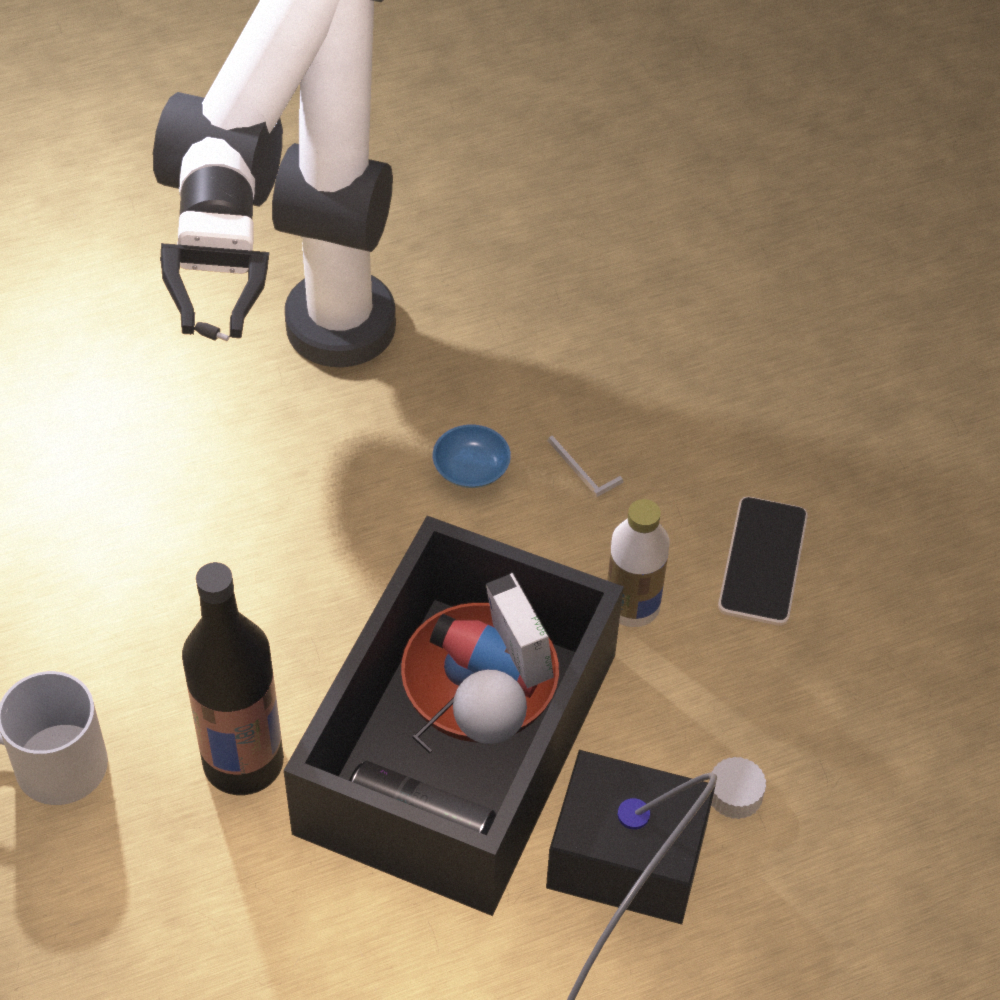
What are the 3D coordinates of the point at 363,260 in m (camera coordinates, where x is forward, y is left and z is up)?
(2.145, 0.141, 0.248)

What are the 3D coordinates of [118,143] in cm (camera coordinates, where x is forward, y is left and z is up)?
(242.1, 44.6, 41.7)

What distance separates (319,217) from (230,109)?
6.38 inches

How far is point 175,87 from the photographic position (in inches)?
97.63

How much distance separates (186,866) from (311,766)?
0.563 feet

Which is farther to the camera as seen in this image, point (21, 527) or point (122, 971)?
point (21, 527)

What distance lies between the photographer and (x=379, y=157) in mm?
2416

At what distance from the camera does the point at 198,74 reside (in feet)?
8.183

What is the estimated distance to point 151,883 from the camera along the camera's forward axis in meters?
1.859

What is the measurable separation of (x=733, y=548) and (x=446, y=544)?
311 millimetres

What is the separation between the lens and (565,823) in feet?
5.949

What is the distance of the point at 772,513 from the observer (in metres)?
2.109

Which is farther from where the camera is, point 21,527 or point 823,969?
point 21,527

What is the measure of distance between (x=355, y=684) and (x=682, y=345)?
23.84 inches

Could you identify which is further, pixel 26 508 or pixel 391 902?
pixel 26 508

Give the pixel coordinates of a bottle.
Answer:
(639, 563)

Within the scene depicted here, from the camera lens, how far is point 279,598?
2.045 metres

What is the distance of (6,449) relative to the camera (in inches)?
84.59
